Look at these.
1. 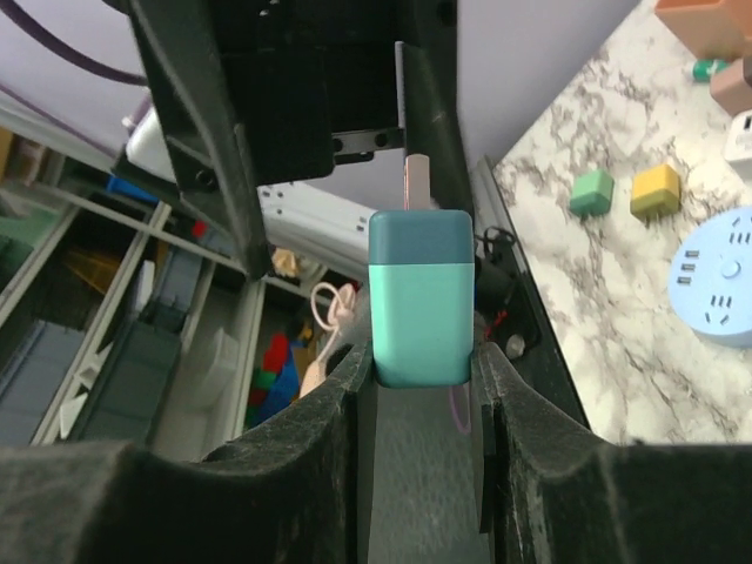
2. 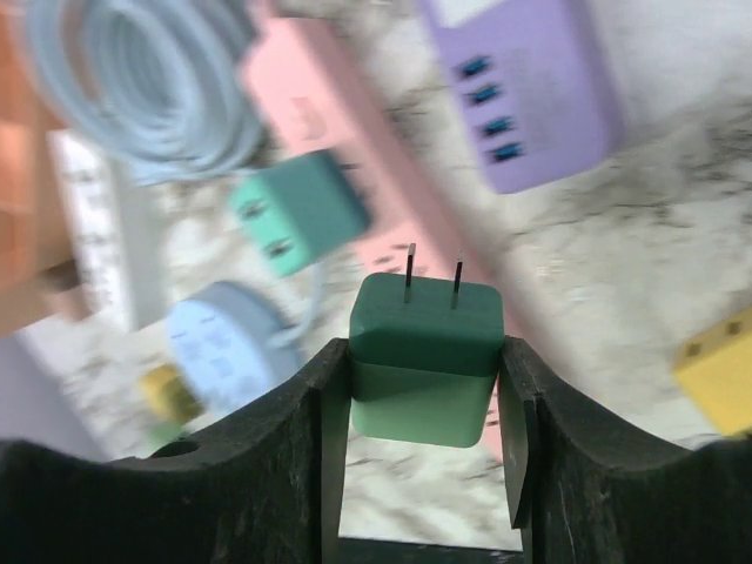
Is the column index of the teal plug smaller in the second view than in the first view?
yes
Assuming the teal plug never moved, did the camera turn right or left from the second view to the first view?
left
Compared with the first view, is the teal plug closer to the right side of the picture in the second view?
no
